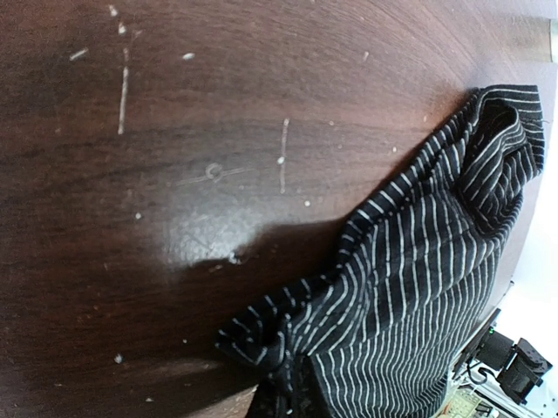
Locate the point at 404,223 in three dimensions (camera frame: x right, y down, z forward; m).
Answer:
(0.042, 0.002, 0.100)

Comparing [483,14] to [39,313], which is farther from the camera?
[483,14]

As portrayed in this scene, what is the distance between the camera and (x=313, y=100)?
0.07m

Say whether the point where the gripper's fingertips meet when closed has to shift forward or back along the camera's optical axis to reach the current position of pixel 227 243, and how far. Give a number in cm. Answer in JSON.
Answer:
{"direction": "back", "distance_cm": 2.5}

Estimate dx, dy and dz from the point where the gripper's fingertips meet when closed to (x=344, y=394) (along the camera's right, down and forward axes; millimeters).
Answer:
(27, 34, 29)

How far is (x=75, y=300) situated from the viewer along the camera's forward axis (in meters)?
0.05

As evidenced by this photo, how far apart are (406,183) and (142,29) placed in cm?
9.4

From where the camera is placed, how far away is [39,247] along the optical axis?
4.2 centimetres

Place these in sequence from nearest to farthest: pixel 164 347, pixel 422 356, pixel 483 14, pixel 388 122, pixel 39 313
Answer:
pixel 39 313, pixel 164 347, pixel 388 122, pixel 483 14, pixel 422 356

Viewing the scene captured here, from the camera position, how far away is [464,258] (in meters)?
0.10

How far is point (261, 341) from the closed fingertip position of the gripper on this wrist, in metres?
0.02

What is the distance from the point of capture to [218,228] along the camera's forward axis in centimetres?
6.5

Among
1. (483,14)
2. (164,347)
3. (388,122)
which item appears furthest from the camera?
(483,14)

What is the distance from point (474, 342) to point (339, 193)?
0.47m

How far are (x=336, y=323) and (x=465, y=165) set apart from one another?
9.3 centimetres

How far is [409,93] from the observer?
9.0 cm

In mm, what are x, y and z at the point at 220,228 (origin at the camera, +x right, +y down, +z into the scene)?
(-15, 3, 65)

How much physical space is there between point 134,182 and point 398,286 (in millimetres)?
94

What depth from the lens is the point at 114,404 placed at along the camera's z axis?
0.06m

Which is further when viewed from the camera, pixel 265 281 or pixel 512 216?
pixel 512 216

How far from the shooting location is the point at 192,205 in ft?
0.20

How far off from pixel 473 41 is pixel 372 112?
94 mm

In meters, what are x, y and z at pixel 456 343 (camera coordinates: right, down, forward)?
(0.128, 0.095, 0.183)

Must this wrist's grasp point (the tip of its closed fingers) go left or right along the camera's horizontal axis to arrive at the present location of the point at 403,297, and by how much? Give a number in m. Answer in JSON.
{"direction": "right", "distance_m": 0.043}

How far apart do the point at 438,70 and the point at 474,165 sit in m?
0.05

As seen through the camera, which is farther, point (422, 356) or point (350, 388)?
point (422, 356)

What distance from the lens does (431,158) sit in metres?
0.11
